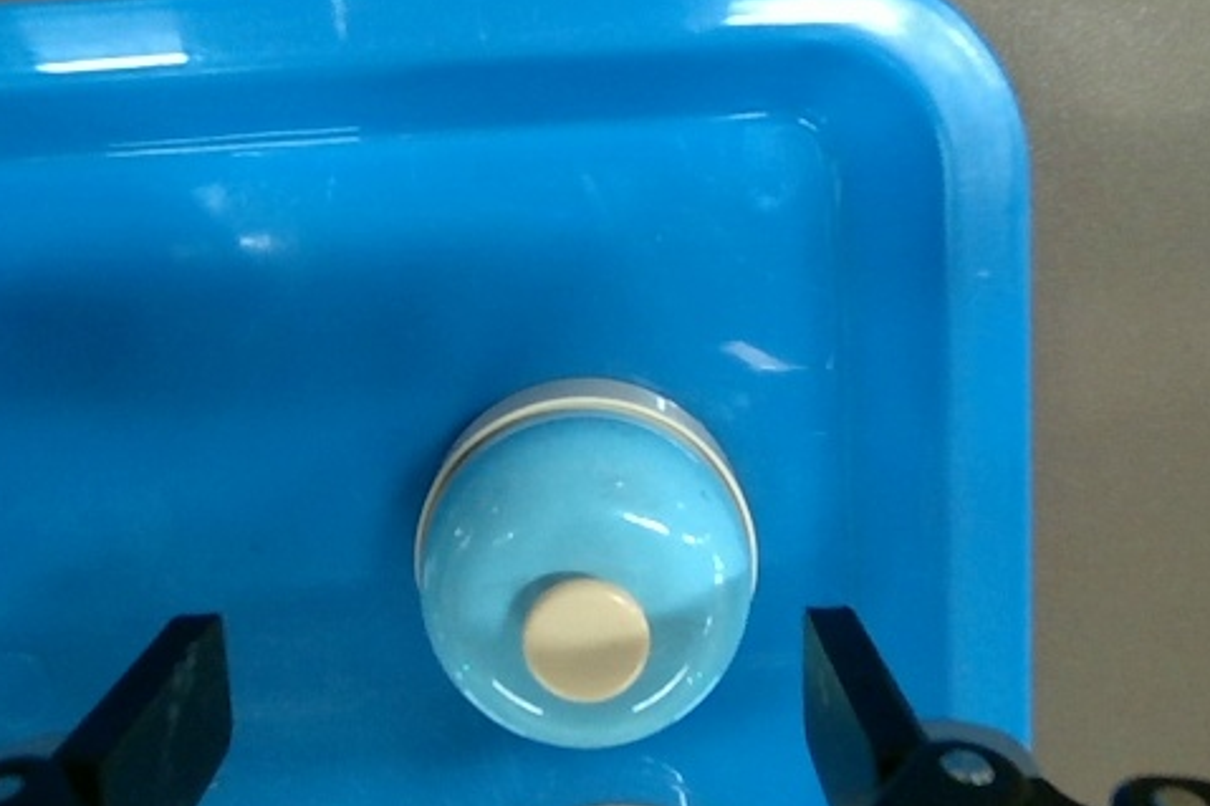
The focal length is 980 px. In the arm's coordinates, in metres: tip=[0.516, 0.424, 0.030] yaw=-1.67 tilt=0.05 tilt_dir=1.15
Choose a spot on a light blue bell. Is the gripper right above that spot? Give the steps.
Light blue bell: pixel (587, 600)
Going straight down, the gripper lands at: (514, 627)
Gap right in the picture ≈ 0.012 m
Gap up in the picture ≈ 0.008 m
Picture right, in the arm's axes = (cos(yaw), sin(yaw)) = (cos(-1.67), sin(-1.67)) = (-0.099, -0.995)
Picture up, in the arm's axes = (-sin(yaw), cos(yaw)) = (0.995, -0.099)
Move = gap right × picture right + gap up × picture up = 0.012 × (-0.099, -0.995) + 0.008 × (0.995, -0.099) = (0.007, -0.013) m
Target = tip + move = (0.516, 0.424) + (0.007, -0.013) = (0.523, 0.411) m
Distance to move = √(0.007² + (-0.013)²) = 0.015 m
Lined up (within 0.02 m)? 0.015 < 0.02, so yes
